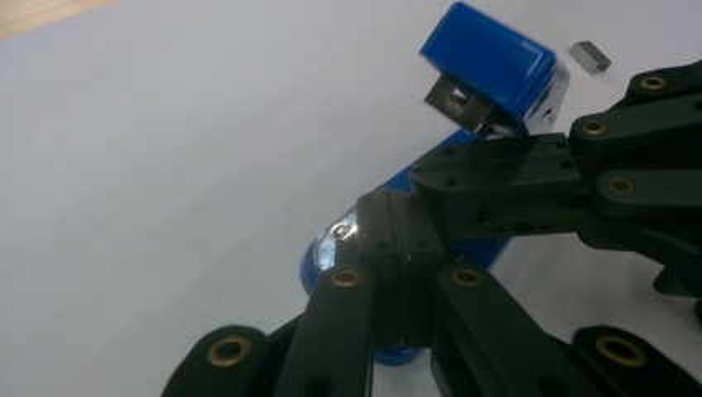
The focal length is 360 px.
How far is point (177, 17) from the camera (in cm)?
22.3
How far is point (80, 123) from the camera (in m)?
0.17
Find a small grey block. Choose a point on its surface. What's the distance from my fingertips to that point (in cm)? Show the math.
Where the fingertips would meet: at (381, 222), depth ≈ 11.4 cm
Small grey block: at (588, 55), depth ≈ 23.6 cm
Forward = object depth − fingertip depth = 23.6 − 11.4 = 12.2 cm
Right of the fingertips ≈ 14.8 cm
Down from the fingertips ≈ -10.3 cm
Total distance = √(forward² + right² + down²) = √(12.2² + 14.8² + (-10.3)²) = 21.8 cm
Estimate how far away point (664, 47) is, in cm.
26.6
